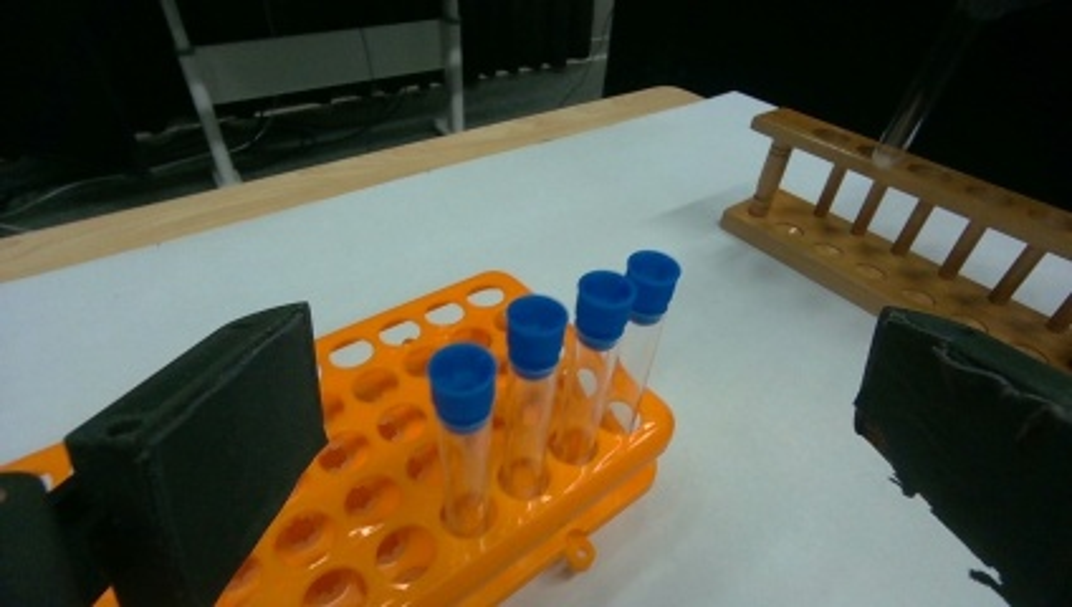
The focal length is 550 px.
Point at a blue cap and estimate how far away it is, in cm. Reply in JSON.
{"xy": [463, 362], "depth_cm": 13.1}
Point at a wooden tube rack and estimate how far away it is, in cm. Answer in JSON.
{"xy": [868, 269], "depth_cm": 35.4}
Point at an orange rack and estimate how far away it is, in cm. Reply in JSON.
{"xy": [360, 547], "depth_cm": 16.6}
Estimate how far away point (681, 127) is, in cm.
55.6
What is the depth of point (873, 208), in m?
0.368
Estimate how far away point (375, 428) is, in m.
0.199
